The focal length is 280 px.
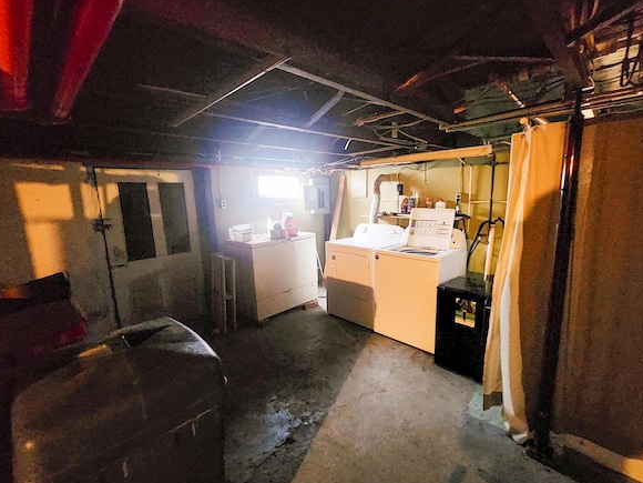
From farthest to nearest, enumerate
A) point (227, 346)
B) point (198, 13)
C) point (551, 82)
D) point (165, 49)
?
point (227, 346)
point (551, 82)
point (165, 49)
point (198, 13)

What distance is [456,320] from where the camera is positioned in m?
2.47

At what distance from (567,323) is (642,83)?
4.11 ft

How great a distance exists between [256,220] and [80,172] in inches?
77.8

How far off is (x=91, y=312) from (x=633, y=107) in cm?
511

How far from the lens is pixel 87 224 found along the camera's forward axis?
9.20ft

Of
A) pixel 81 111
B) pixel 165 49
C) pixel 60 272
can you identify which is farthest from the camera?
pixel 60 272

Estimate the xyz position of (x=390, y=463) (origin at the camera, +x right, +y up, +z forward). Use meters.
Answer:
(0.42, -1.34, 1.70)

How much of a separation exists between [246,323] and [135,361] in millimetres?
2510

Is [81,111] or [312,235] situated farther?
[312,235]

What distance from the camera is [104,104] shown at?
6.66 feet

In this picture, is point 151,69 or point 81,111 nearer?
point 151,69

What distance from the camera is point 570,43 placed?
1.01 m

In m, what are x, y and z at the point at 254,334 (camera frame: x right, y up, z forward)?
(-0.78, -1.09, 3.34)

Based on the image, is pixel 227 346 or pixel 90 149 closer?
pixel 90 149

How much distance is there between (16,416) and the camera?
37.2 inches

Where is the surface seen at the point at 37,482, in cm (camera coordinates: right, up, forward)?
(-87, -74, 89)

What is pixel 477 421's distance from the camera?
1976 millimetres

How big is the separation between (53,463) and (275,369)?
1.88 metres

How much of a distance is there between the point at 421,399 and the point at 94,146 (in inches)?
138

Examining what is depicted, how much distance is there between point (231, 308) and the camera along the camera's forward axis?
3.46 meters

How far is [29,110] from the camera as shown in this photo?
60.3 inches

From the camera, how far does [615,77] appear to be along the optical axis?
1.75 metres
